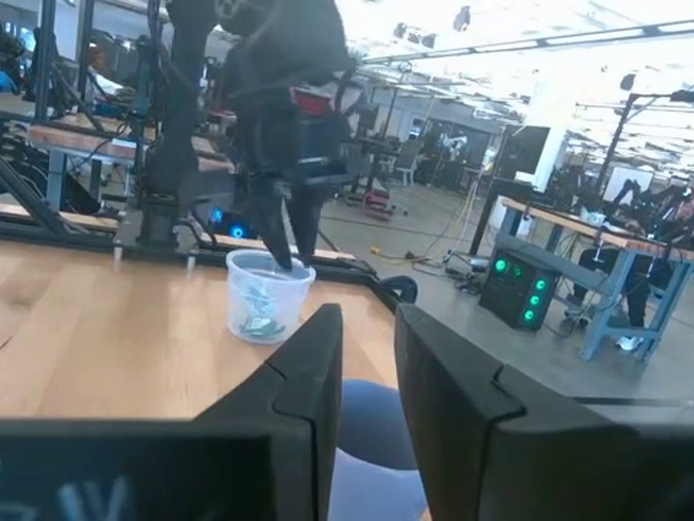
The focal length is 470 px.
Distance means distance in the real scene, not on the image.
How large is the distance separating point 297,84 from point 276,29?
0.146 feet

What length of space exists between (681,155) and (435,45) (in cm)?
256.6

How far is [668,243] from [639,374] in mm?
869

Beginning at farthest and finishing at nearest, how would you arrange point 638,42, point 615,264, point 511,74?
point 511,74
point 638,42
point 615,264

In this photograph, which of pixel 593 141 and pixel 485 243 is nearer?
pixel 593 141

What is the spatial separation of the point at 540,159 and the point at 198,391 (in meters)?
3.55

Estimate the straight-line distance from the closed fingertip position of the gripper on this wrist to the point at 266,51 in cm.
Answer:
33.7

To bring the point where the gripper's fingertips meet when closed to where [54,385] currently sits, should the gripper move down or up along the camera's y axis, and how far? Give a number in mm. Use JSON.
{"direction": "down", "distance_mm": 86}

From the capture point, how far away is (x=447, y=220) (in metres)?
4.86

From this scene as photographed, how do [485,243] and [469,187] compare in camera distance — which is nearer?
[485,243]

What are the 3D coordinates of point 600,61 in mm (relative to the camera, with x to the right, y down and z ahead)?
(2340, -1839, 4394)

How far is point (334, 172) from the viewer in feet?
1.37

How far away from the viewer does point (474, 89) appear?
4.96 m

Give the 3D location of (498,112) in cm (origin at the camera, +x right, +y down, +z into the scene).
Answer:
(157.9, -155.8, 496.3)

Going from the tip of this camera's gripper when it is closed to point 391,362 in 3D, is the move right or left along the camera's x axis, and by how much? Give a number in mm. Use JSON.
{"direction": "right", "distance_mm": 47}

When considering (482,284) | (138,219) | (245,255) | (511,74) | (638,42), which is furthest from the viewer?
(511,74)

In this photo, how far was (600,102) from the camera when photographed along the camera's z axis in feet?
12.83

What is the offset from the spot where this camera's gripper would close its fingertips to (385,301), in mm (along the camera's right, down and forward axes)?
(56, 49, 650)

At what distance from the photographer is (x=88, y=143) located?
5.157 ft

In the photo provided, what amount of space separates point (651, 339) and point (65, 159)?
12.550ft

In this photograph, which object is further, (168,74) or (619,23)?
(619,23)

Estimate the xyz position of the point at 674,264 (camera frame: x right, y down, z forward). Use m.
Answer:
(2.246, 0.025, 3.303)

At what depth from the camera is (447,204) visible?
4971 millimetres

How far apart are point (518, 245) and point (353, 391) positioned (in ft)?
11.84

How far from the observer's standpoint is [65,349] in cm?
42.2

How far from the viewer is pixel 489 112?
16.306 ft

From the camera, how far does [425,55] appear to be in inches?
195.92
